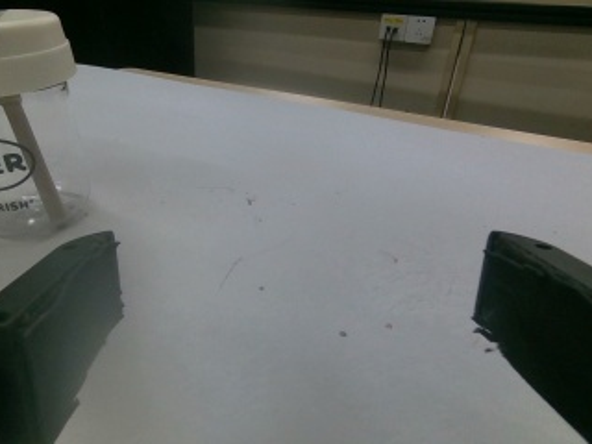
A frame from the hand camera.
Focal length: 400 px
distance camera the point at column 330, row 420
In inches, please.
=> around 5.7 in
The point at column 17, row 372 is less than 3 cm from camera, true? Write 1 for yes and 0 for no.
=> 0
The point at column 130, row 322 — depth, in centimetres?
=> around 17.7 cm
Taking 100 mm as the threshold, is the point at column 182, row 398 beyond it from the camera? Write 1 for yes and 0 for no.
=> 1
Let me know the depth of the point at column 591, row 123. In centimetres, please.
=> around 133.2 cm
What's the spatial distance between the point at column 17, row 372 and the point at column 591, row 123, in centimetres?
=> around 163.0 cm
